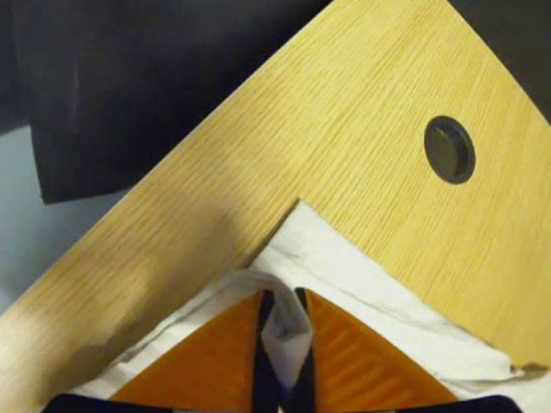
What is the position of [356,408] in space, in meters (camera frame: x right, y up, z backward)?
(0.017, -0.053, -0.086)

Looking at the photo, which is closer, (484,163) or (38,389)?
(38,389)

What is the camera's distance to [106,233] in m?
0.23

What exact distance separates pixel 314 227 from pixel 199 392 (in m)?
0.19

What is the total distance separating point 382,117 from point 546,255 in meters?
0.26

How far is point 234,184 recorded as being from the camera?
26.7 centimetres

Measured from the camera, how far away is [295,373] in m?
0.10

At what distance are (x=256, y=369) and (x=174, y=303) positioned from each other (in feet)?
0.49

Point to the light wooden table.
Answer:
(354, 153)

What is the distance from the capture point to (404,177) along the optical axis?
1.063 ft

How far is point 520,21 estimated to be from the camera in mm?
317

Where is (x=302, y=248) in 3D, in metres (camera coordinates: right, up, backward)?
(0.017, -0.031, -0.273)

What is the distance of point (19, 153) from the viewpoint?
0.82 metres

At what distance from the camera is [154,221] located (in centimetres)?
24.3

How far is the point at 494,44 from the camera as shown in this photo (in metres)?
0.37

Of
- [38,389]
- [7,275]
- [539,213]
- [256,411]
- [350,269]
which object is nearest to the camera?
[256,411]

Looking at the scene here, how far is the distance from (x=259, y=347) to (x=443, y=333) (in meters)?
0.25

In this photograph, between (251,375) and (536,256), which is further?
(536,256)

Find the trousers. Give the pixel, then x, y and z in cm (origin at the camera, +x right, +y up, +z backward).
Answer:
[415, 329], at (10.2, -11.0, -29.9)
